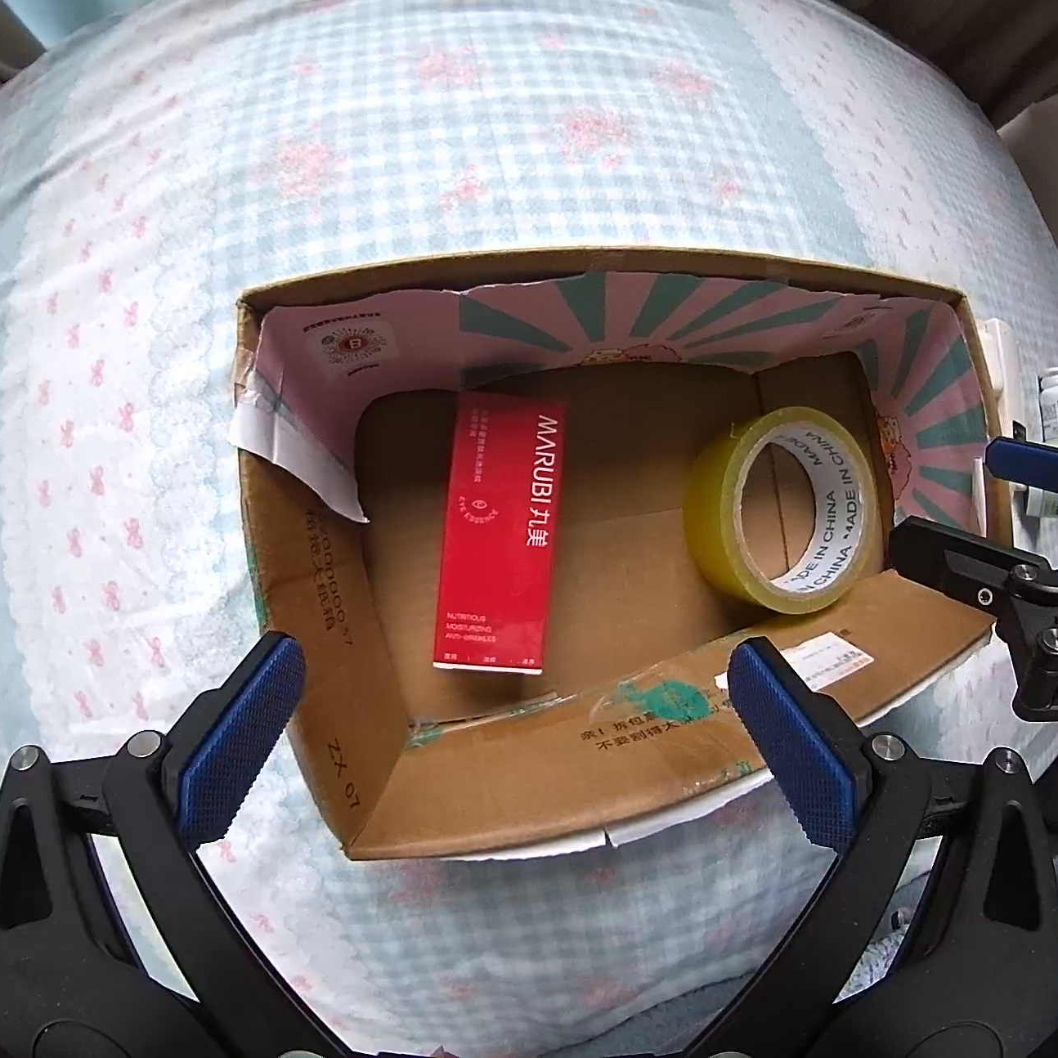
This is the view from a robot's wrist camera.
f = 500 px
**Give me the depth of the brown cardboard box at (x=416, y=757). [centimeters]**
17.3 cm

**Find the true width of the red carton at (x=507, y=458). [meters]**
0.036 m

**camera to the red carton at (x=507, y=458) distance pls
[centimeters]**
16.5 cm

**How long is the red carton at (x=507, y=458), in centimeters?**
9.1 cm

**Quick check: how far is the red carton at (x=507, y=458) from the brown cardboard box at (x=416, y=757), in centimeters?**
11.9 cm

